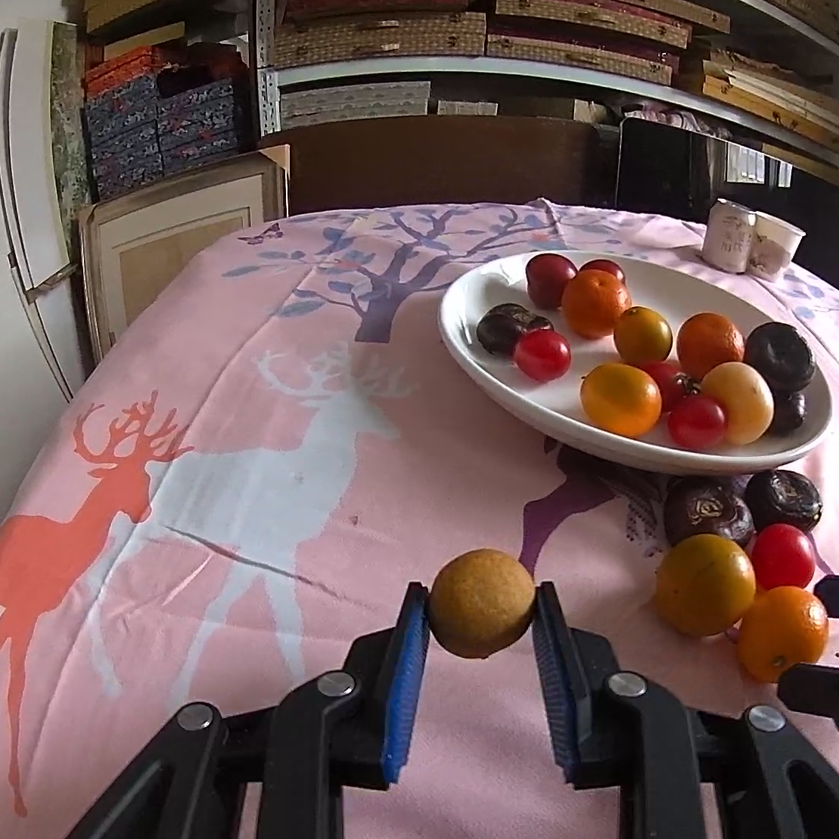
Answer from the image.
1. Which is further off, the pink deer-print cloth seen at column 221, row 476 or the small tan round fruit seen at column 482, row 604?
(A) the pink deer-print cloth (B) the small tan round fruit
(A)
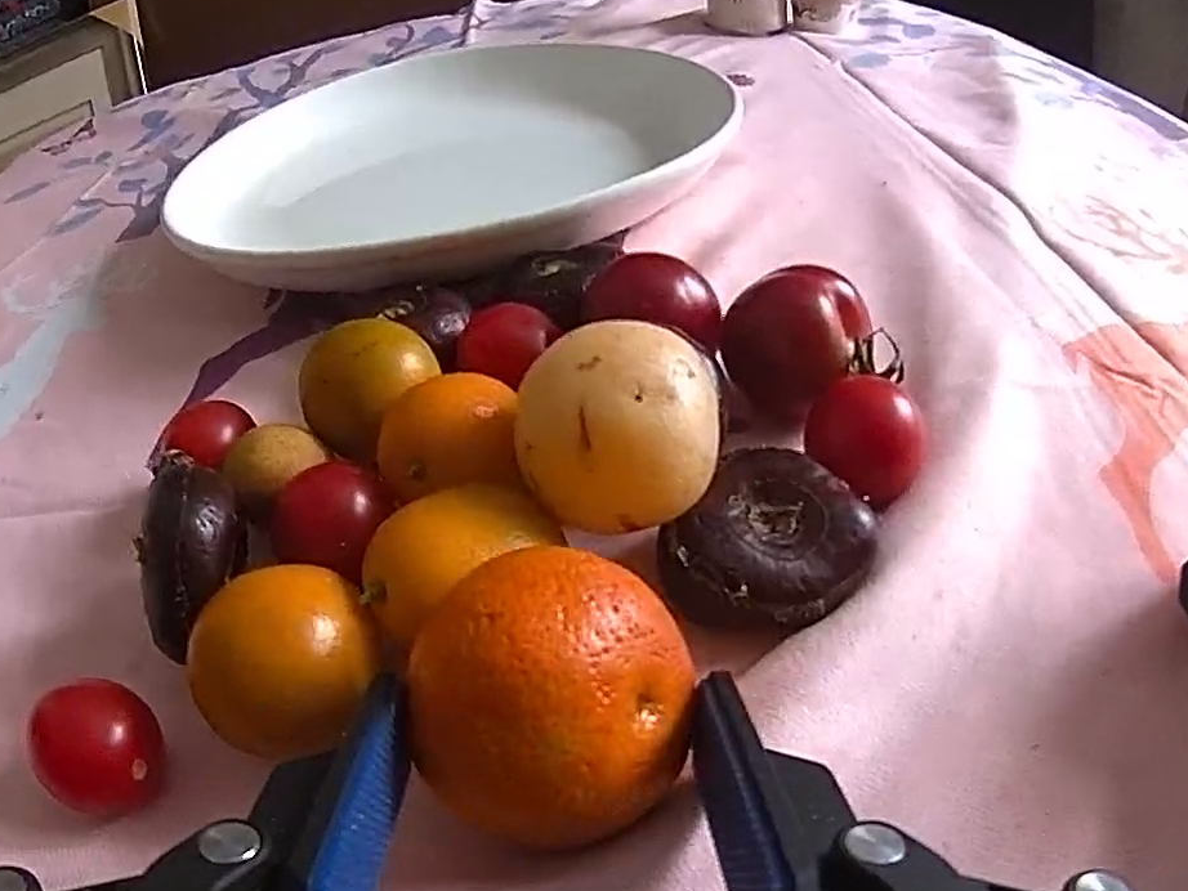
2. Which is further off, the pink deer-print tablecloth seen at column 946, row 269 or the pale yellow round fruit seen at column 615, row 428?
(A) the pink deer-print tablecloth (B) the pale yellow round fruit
(A)
